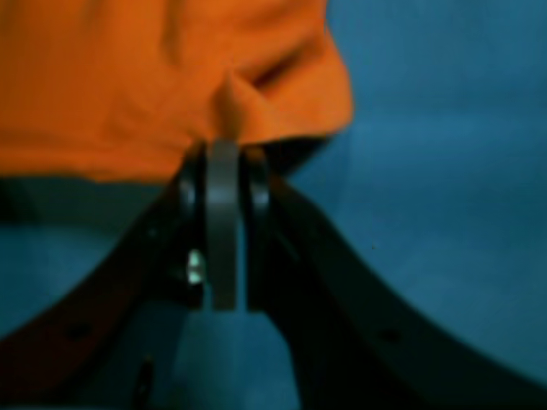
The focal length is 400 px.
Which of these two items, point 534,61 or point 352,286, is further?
point 534,61

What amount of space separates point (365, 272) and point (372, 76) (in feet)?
0.40

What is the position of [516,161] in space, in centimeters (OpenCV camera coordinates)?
(9.1, -1.7, 15.8)

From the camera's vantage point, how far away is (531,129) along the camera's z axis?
157mm

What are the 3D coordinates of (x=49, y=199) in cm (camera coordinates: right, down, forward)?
(-13.1, -0.3, 21.9)

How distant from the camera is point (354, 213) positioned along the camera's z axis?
172mm

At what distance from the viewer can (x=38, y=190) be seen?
0.22m

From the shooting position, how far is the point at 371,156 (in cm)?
17.1

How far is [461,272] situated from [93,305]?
142mm

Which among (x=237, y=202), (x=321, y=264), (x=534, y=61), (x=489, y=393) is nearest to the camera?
(x=489, y=393)

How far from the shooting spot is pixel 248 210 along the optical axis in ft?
0.31

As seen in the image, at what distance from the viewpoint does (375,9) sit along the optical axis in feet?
0.57

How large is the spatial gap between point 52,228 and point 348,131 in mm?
171

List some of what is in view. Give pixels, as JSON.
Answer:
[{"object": "fabric", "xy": [60, 49]}]

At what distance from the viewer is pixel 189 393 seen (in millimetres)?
186

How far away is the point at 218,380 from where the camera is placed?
0.600 ft

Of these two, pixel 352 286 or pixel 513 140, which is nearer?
pixel 352 286

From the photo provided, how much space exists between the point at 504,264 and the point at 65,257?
0.21 m
